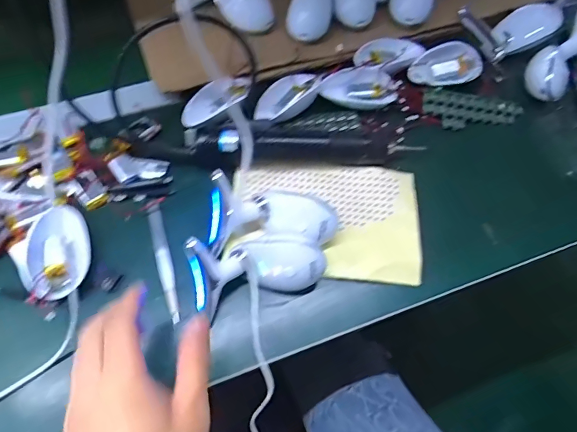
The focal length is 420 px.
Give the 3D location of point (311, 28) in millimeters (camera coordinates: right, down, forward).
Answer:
(27, -222, 497)

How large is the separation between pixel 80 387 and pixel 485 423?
1100 millimetres

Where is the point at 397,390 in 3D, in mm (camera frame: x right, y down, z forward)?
(135, 219, 533)

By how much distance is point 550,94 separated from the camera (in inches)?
18.75

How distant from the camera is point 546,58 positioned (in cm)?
48.5

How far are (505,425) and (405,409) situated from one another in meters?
0.724

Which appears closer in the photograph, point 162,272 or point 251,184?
point 162,272

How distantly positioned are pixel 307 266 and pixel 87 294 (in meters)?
0.194

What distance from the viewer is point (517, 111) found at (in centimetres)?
49.5

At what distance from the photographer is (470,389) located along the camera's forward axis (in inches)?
43.03

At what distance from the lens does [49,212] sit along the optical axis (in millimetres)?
378

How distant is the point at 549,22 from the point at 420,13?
0.162 metres

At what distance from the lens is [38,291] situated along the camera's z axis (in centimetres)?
34.9

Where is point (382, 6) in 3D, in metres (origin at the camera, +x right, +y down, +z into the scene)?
(0.117, -0.261, 0.529)

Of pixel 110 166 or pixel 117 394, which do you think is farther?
pixel 110 166

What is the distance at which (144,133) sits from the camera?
0.431 m

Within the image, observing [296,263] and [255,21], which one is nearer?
[296,263]

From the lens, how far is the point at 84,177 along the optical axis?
0.413 meters

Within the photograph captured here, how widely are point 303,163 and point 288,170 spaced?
0.059 ft

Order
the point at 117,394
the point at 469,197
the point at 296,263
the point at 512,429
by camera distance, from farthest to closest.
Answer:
the point at 512,429 > the point at 469,197 > the point at 296,263 > the point at 117,394

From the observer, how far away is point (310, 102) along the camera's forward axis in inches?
18.44

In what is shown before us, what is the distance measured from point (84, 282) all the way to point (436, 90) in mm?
423

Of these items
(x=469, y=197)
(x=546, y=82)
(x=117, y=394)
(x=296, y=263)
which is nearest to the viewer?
(x=117, y=394)
